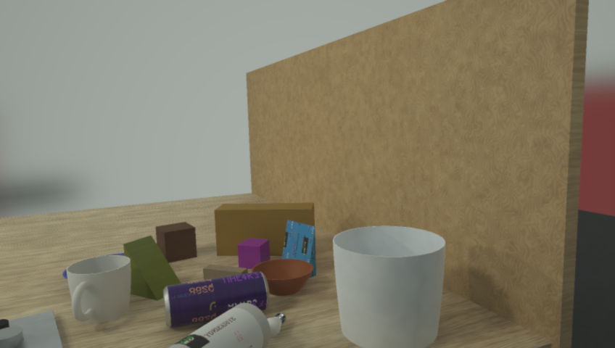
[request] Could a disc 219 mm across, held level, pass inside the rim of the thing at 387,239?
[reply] no
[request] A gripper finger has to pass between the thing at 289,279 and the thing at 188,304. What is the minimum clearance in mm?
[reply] approx. 7 mm
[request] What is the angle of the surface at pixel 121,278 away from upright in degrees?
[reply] approx. 3 degrees
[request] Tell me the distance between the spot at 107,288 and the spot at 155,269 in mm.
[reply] approx. 109 mm
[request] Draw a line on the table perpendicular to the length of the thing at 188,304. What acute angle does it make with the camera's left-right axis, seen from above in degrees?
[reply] approx. 69 degrees
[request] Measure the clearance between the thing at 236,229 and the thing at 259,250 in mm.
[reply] approx. 26 mm
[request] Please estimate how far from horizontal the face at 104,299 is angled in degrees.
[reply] approx. 83 degrees
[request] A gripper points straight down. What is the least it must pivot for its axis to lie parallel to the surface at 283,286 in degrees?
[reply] approx. 33 degrees
